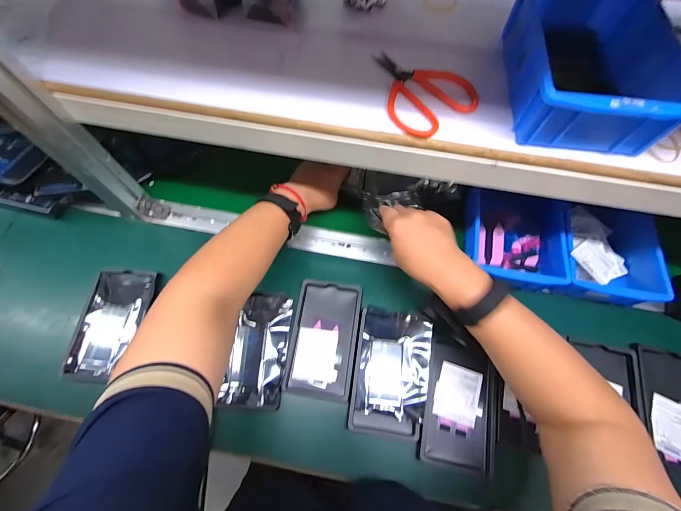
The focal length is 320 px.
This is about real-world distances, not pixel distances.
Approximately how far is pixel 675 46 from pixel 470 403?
16.98 inches

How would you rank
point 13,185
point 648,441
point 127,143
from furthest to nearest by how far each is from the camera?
point 127,143 > point 13,185 > point 648,441

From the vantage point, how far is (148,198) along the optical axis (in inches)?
20.63

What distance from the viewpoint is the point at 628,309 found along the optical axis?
491 mm

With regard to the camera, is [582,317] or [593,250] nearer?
[593,250]

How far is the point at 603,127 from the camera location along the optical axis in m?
0.288

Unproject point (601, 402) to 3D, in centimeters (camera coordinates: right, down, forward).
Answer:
(23.8, 13.3, 29.0)

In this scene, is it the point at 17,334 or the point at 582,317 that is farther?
the point at 582,317

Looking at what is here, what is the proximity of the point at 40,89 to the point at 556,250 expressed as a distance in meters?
0.683

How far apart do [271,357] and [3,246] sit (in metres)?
0.475

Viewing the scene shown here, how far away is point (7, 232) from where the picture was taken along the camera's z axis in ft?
1.700

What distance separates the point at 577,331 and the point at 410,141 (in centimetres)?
43.7

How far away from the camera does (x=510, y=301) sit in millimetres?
340

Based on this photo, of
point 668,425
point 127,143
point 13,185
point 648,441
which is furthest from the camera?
point 127,143

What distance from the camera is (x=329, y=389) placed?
0.432m

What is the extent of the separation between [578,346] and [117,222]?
76.8 centimetres

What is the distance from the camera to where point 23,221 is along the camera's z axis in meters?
0.523

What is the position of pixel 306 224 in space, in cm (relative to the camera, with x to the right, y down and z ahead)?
(-5.7, -5.2, 54.2)

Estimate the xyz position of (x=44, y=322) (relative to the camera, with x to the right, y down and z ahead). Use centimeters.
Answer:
(-42.3, 9.6, 45.6)

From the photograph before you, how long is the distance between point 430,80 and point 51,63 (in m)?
0.448

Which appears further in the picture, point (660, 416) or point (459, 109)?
point (660, 416)

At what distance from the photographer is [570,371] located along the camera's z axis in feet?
1.007

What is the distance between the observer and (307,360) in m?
0.448
